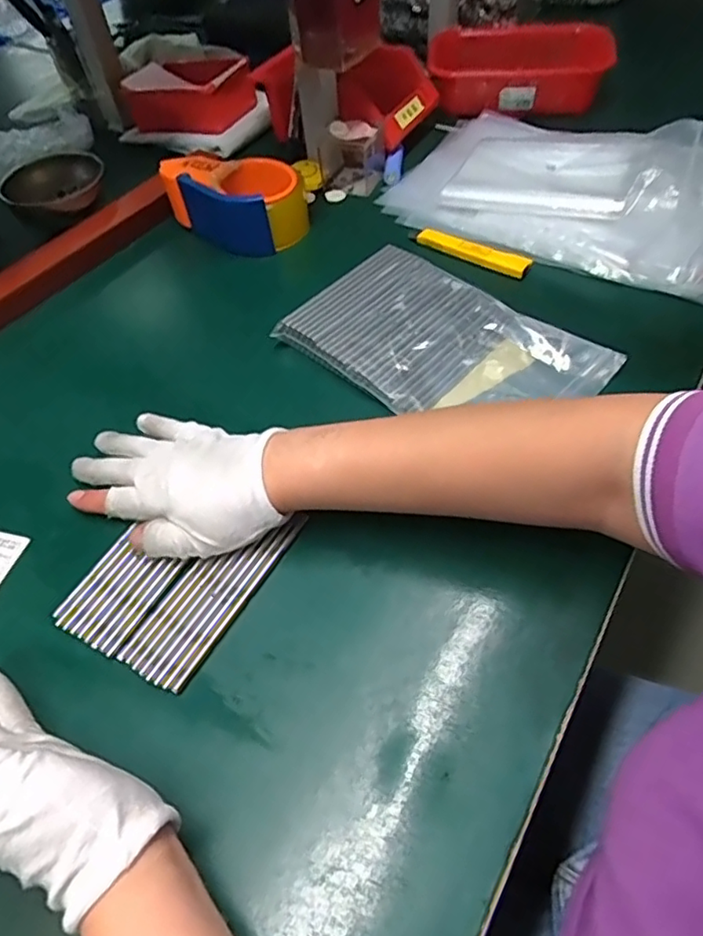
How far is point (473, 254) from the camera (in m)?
0.570
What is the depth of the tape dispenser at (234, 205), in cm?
62.0
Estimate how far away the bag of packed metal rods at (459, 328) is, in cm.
48.7
